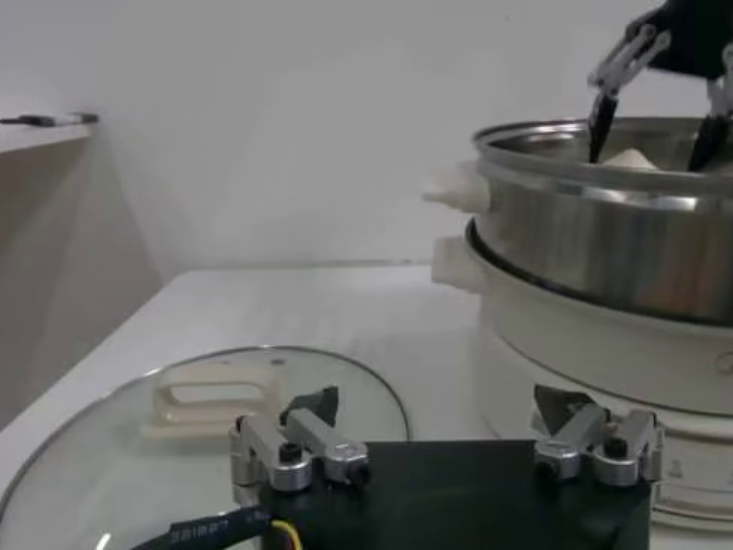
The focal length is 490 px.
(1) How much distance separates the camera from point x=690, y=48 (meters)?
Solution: Approximately 0.353 m.
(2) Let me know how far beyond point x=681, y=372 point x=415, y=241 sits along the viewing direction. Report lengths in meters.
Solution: Approximately 0.484 m.
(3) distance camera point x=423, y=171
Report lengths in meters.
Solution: Approximately 0.689 m.
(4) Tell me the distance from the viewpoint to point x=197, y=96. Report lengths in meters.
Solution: Approximately 0.685 m.
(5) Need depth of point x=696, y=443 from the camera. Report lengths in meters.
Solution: Approximately 0.248 m.
